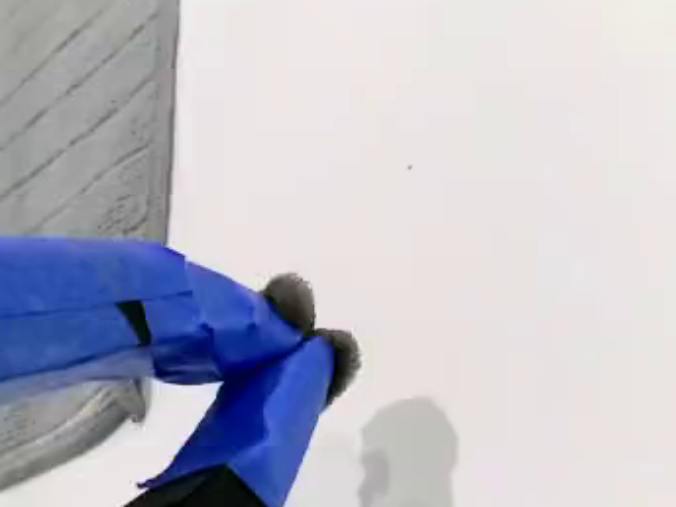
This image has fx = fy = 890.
**Question:** Who is nearer to the camera, the spot at pixel (606, 26) or the towel at (48, 81)?
**Answer:** The spot at pixel (606, 26)

**Question:** Measure how much further back the spot at pixel (254, 116) is relative to the spot at pixel (384, 362).
**Answer:** 5.4 centimeters

**Question:** Quick one: depth of the spot at pixel (354, 103)?
**Answer:** 19.1 centimeters

**Question:** How far does the spot at pixel (89, 93) lie from the point of view of this shot?
**Answer:** 27.6 centimeters

